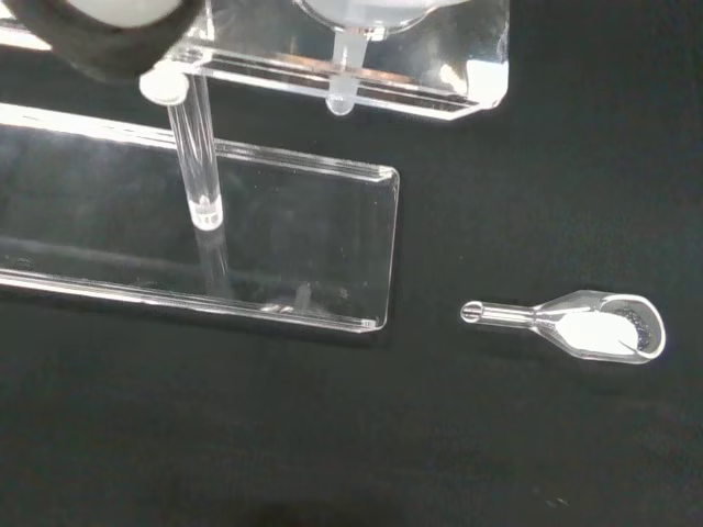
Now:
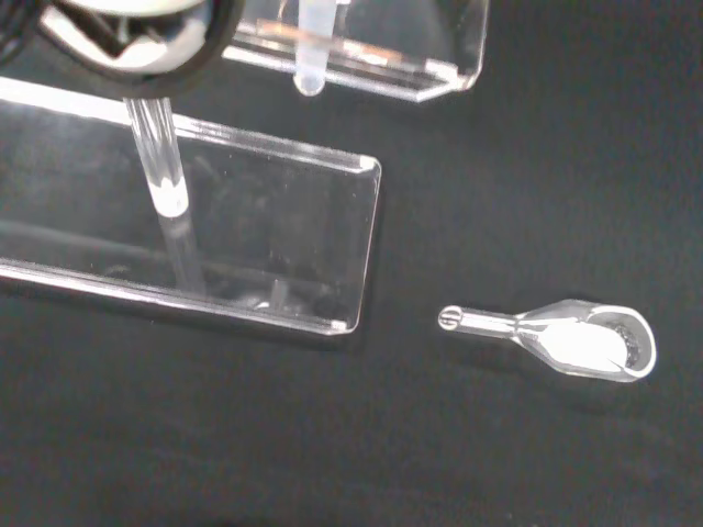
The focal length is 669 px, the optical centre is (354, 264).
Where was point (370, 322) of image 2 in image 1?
[397, 319]
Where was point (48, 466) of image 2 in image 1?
[109, 463]
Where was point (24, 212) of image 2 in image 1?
[73, 232]
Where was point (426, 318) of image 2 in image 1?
[449, 313]
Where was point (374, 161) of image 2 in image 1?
[392, 170]
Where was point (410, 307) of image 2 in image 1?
[432, 304]
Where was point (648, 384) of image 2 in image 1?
[660, 365]
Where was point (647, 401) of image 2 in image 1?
[660, 381]
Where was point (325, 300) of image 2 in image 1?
[354, 300]
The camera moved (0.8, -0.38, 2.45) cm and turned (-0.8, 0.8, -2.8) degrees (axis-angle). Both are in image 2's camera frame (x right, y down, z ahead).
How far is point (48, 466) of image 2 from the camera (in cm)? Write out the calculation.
In image 1: (109, 463)
Lens distortion: small
Without the rotation = (109, 463) rotated by (0.8, -0.8, 2.8) degrees = (90, 441)
Shift in x = 90 − 48 = 42 px
Pixels from centre = 90 − 354 = -264 px
Depth = (focal length × move right − pixels from centre × move ahead) / shift = (669 × 0.8 − (-264) × 2.45) / 42 = (535.2 − (-646.8)) / 42 = 1182 / 42 = 28.1 cm
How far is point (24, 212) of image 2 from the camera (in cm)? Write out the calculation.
In image 1: (73, 232)
Lens distortion: small
Without the rotation = (73, 232) rotated by (0.8, -0.8, 2.8) degrees = (64, 208)
Shift in x = 64 − 24 = 40 px
Pixels from centre = 64 − 354 = -290 px
Depth = (focal length × move right − pixels from centre × move ahead) / shift = (669 × 0.8 − (-290) × 2.45) / 40 = (535.2 − (-710.5)) / 40 = 1245.7 / 40 = 31.1 cm
